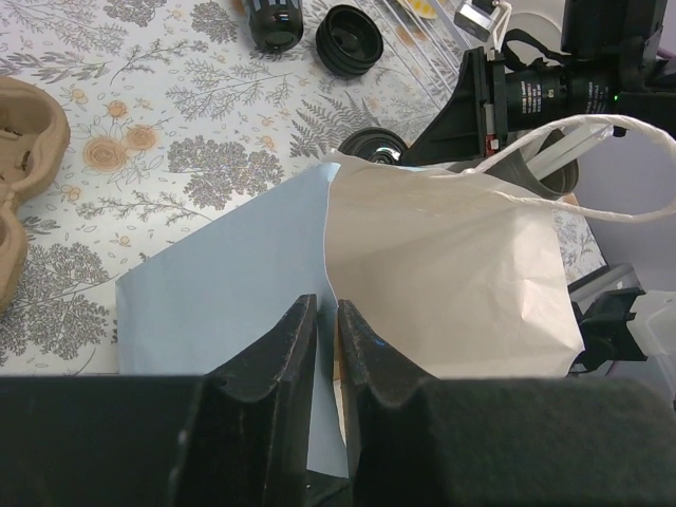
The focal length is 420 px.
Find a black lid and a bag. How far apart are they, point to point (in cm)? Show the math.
Black lid: at (349, 37), depth ≈ 56.6 cm
Bag: at (447, 258), depth ≈ 24.7 cm
Offset in the image plane ≈ 30.6 cm
Depth offset = 56.6 - 24.7 = 31.9 cm
Straight-line distance = √(offset in the image plane² + depth offset²) = √(30.6² + 31.9²) = 44.2 cm
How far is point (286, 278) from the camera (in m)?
0.165
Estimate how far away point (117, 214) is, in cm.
41.0
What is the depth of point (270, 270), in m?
0.174
